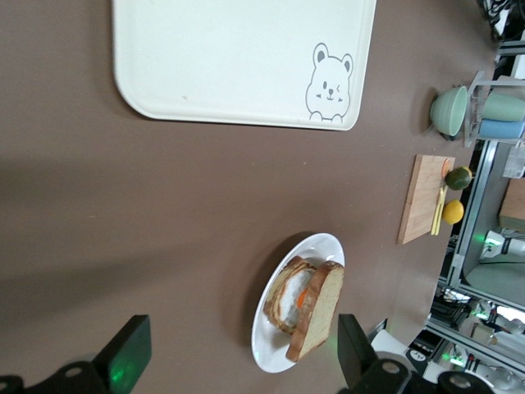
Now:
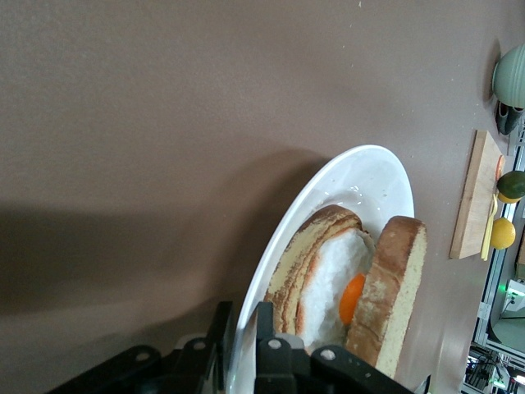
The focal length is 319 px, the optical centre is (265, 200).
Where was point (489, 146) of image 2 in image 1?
[427, 163]
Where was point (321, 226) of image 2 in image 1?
[287, 272]
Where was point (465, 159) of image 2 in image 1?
[405, 179]
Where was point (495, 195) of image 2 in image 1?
[442, 188]
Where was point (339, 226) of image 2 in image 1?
[296, 270]
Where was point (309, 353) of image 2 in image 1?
[284, 323]
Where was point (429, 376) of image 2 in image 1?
[386, 318]
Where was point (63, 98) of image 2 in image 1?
[200, 266]
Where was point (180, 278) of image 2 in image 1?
[232, 303]
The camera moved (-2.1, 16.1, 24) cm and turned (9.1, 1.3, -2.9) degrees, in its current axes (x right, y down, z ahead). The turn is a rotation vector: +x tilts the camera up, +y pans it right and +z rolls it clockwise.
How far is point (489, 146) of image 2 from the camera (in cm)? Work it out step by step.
Same point in image 1: (427, 163)
Lens distortion: small
With the camera's turn undone = (427, 163) rotated by (-9.1, -1.3, 2.9) degrees = (418, 222)
Disparity in y = 222 - 146 = 76 px
Pixels from centre = 222 - 200 = 22 px
Depth = (focal length * move down - pixels from centre * move ahead) / disparity = (319 * 16.1 - 22 * 24) / 76 = (5135.9 - 528) / 76 = 4607.9 / 76 = 60.6 cm
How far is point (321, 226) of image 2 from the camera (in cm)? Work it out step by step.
Same point in image 1: (287, 272)
Lens distortion: small
With the camera's turn undone = (287, 272) rotated by (-9.1, -1.3, 2.9) degrees = (275, 328)
Disparity in y = 328 - 226 = 102 px
Pixels from centre = 328 - 200 = 128 px
Depth = (focal length * move down - pixels from centre * move ahead) / disparity = (319 * 16.1 - 128 * 24) / 102 = (5135.9 - 3072) / 102 = 2063.9 / 102 = 20.2 cm
